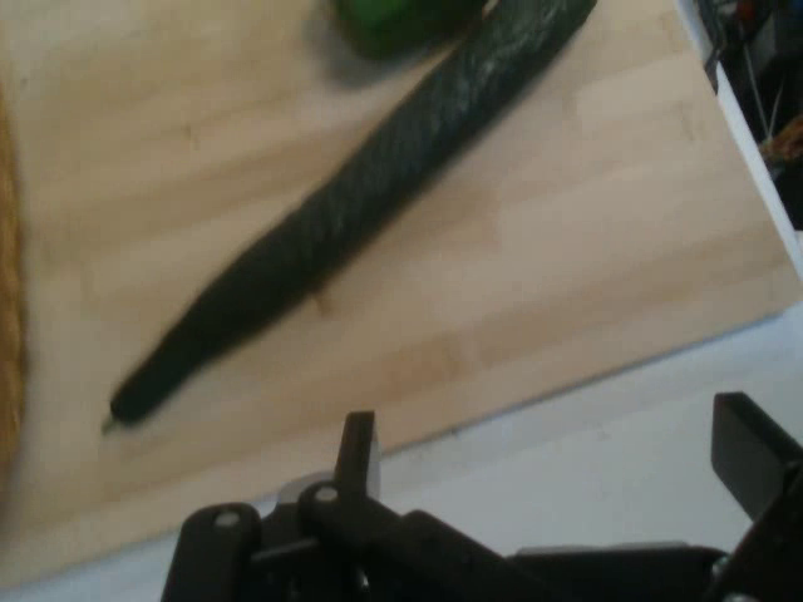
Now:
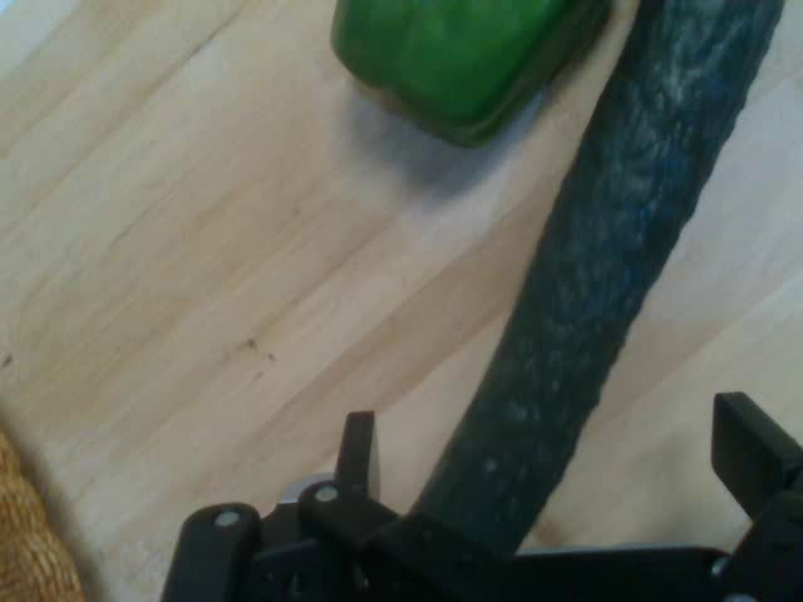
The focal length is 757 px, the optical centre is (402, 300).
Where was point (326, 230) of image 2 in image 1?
[265, 80]
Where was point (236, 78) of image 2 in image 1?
out of view
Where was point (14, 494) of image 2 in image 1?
out of view
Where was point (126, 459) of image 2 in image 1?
[76, 171]
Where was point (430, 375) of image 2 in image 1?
[292, 187]
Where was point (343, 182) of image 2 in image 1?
[286, 56]
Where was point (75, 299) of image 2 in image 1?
[87, 63]
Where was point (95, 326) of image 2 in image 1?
[93, 84]
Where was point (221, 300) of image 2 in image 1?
[181, 97]
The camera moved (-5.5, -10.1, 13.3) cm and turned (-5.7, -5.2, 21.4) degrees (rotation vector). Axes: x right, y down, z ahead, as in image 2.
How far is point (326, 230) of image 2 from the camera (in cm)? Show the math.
Same point in image 1: (265, 80)
Lens distortion: small
Without the rotation = (265, 80) rotated by (5.7, 5.2, -21.4) degrees = (245, 56)
Disparity in y = 56 - 230 = -174 px
Pixels from centre = 56 - 300 = -244 px
Depth = (focal length * move down - pixels from centre * move ahead) / disparity = (757 * (-10.1) - (-244) * 13.3) / (-174) = (-7645.7 - (-3245.2)) / (-174) = -4400.5 / (-174) = 25.3 cm
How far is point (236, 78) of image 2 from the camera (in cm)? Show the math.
Same point in image 1: out of view, so can't triangulate
Depth ≈ 26.3 cm
